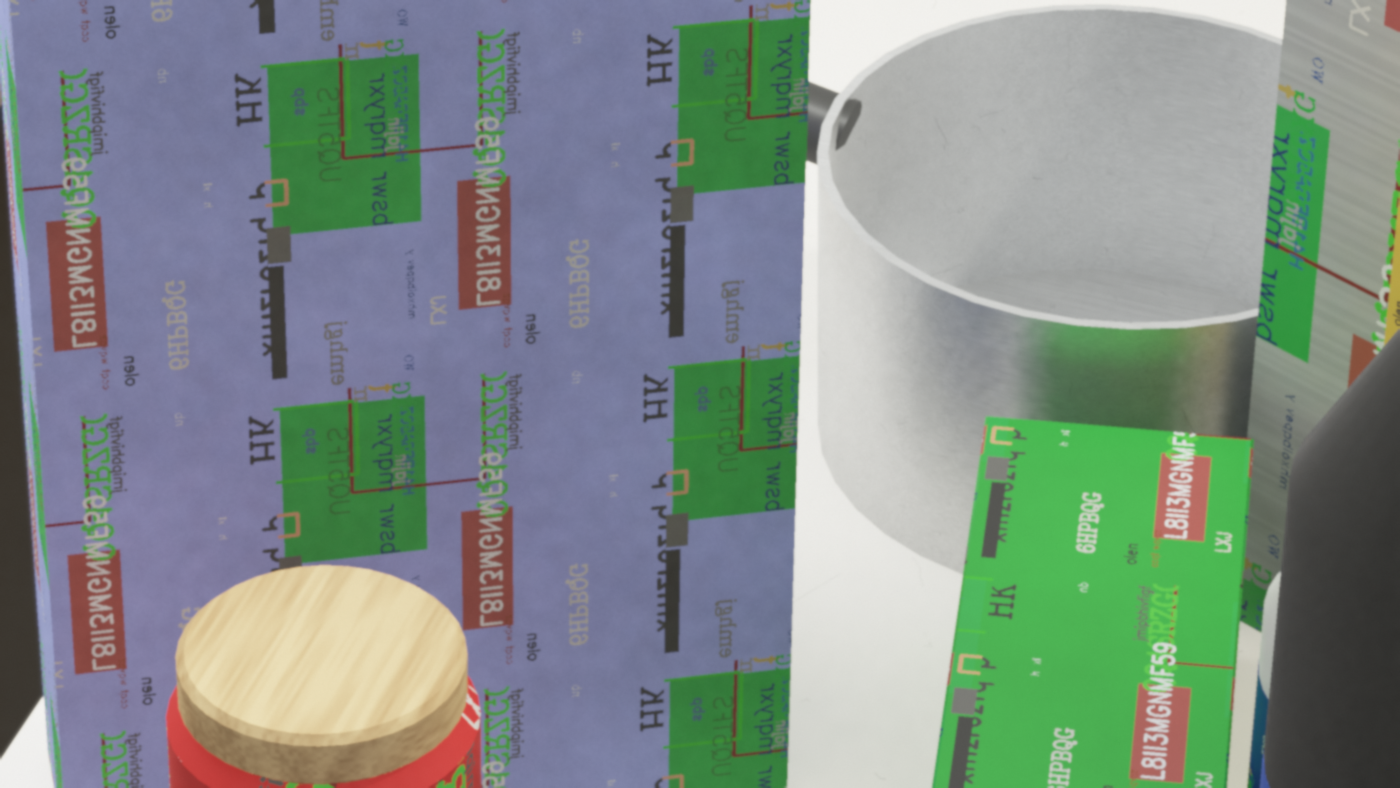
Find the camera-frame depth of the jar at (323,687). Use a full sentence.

In this image, the depth of the jar at (323,687) is roughly 1.29 metres.

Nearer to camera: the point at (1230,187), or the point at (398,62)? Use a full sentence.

Of the point at (1230,187) and the point at (398,62), the camera is closer to the point at (398,62).

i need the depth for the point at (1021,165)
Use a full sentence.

The point at (1021,165) is at a depth of 1.66 metres.

